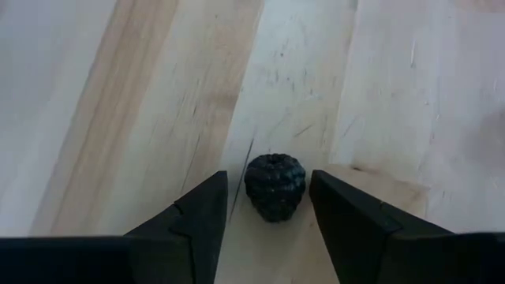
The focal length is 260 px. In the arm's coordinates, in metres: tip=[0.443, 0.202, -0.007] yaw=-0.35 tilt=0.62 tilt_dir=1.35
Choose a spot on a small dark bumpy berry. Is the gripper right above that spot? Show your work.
Small dark bumpy berry: at (274, 178)
Spot straight below the gripper: (275, 184)
Gap right in the image ≈ -0.001 m
Gap up in the image ≈ 0.000 m
Image right, in the arm's axes = (cos(yaw), sin(yaw)) = (cos(-0.35), sin(-0.35)) = (0.939, -0.343)
Image up, in the arm's axes = (-sin(yaw), cos(yaw)) = (0.343, 0.939)
Move = gap right × image right + gap up × image up = -0.001 × (0.939, -0.343) + 0.000 × (0.343, 0.939) = (-0.001, 0.000) m
Target = tip + move = (0.443, 0.202) + (-0.001, 0.000) = (0.442, 0.202) m
Length of the move = √((-0.001)² + 0.000²) = 0.001 m
Lined up (within 0.02 m)? 0.001 < 0.02, so yes
